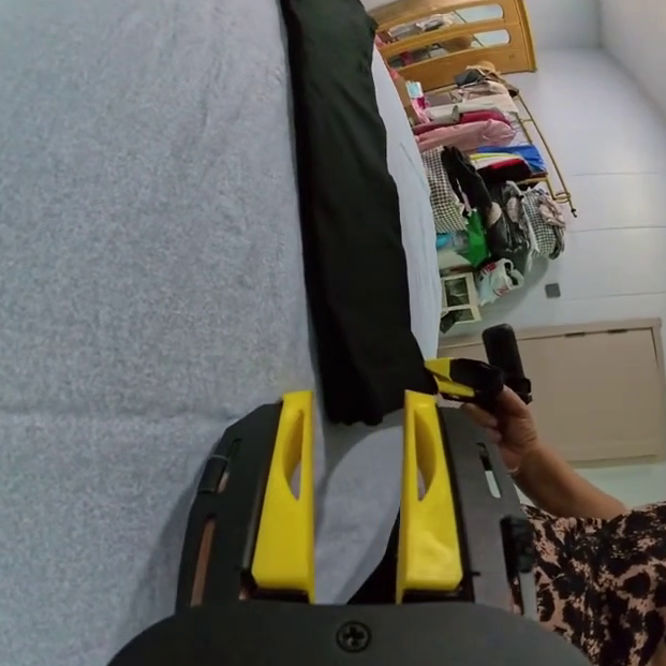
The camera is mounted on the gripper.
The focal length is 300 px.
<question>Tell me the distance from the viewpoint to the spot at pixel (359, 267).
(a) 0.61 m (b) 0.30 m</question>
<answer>b</answer>
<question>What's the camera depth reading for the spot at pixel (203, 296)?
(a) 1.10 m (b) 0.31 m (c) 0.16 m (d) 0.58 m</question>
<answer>c</answer>
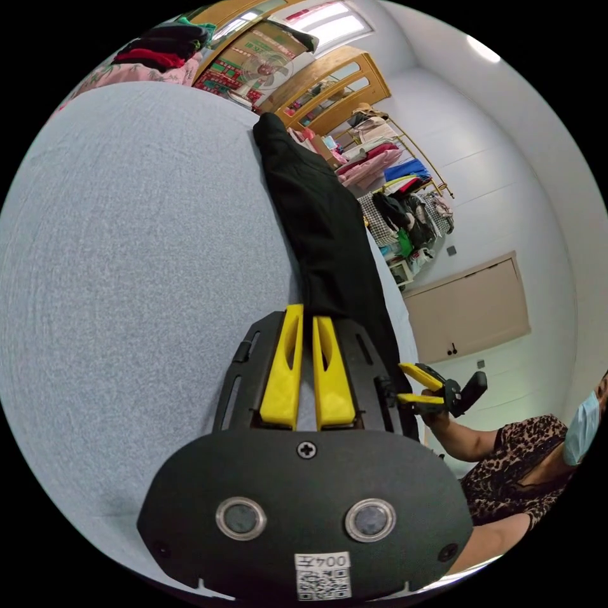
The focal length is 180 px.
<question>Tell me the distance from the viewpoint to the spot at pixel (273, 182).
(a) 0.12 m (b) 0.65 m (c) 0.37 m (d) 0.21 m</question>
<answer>d</answer>
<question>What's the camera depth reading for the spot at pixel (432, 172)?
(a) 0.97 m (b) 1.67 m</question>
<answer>b</answer>
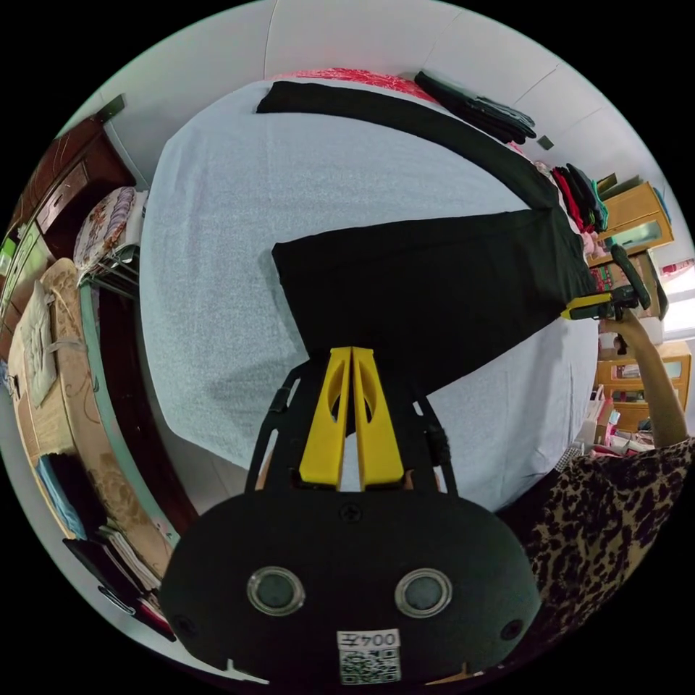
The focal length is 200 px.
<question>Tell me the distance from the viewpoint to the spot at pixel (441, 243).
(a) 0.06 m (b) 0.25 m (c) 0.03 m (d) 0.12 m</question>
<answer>b</answer>
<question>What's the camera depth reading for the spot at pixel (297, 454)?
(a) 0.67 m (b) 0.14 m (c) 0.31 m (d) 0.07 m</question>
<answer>d</answer>
